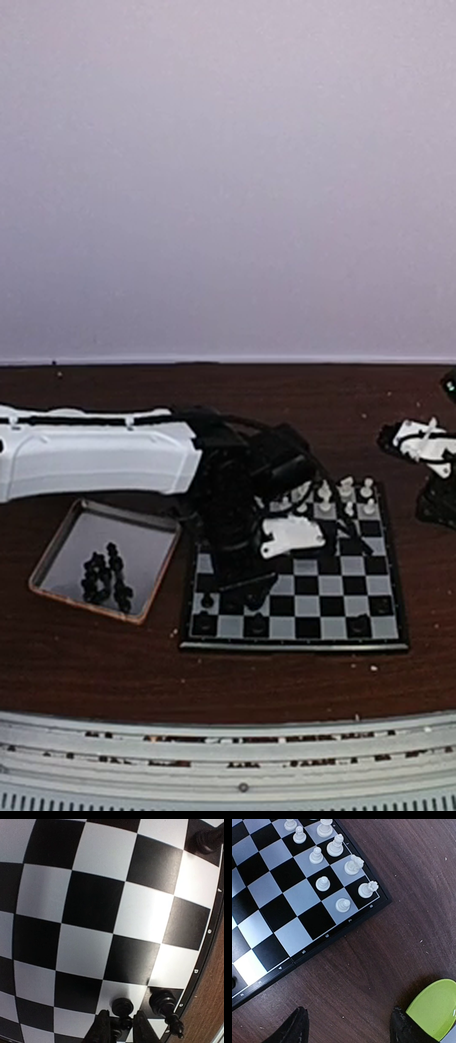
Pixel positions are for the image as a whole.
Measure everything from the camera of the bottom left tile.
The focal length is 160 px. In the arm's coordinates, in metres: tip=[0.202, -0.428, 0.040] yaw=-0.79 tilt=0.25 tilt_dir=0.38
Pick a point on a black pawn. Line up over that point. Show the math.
Black pawn: at (122, 1005)
Going straight down, the gripper lands at: (121, 1017)
Error right in the image ≈ 0.001 m
Error up in the image ≈ 0.004 m
Image right, in the arm's axes = (cos(yaw), sin(yaw)) = (cos(-0.79), sin(-0.79)) = (0.704, -0.710)
Image up, in the arm's axes = (-sin(yaw), cos(yaw)) = (0.710, 0.704)
Move = error right × image right + error up × image up = 0.001 × (0.704, -0.710) + 0.004 × (0.710, 0.704) = (0.004, 0.002) m
New position = tip + move = (0.202, -0.428) + (0.004, 0.002) = (0.206, -0.426) m
Length of the move = √(0.004² + 0.002²) = 0.004 m
Lined up before moving (within 0.02 m)? 0.004 < 0.02, so yes
